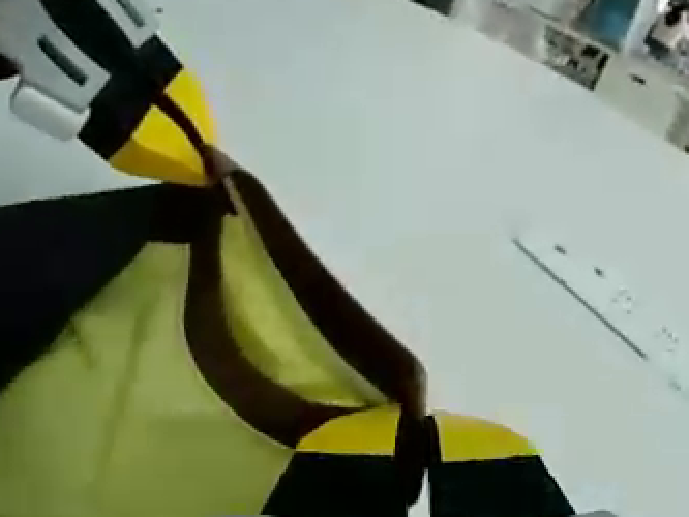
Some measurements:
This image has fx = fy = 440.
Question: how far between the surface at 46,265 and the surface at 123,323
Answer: 2.1 inches

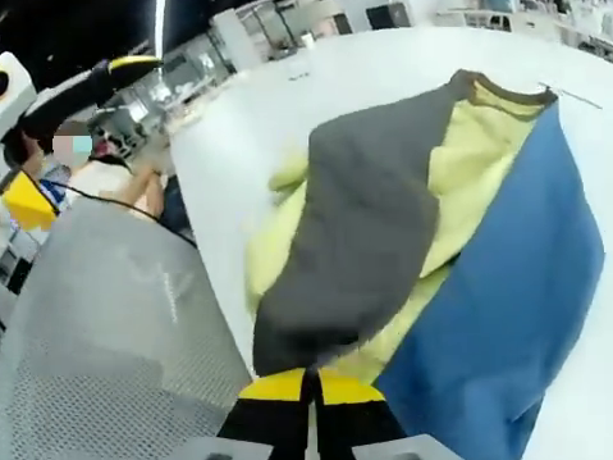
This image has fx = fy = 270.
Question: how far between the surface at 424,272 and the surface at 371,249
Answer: 1.5 inches

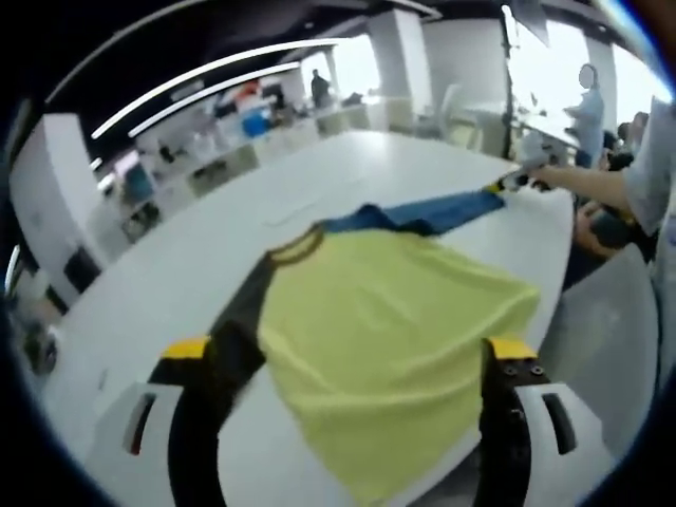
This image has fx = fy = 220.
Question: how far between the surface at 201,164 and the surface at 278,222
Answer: 78.4 inches

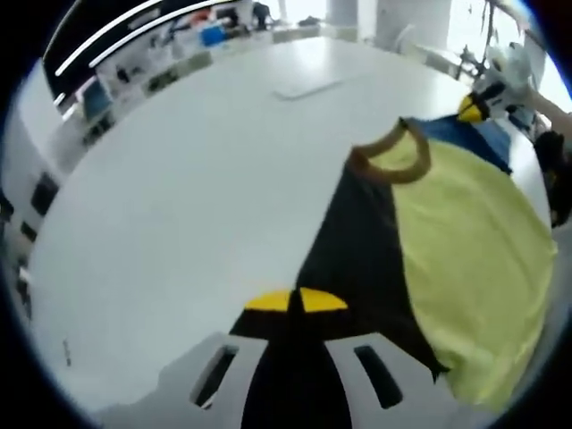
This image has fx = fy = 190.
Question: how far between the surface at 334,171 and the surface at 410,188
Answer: 3.2 inches

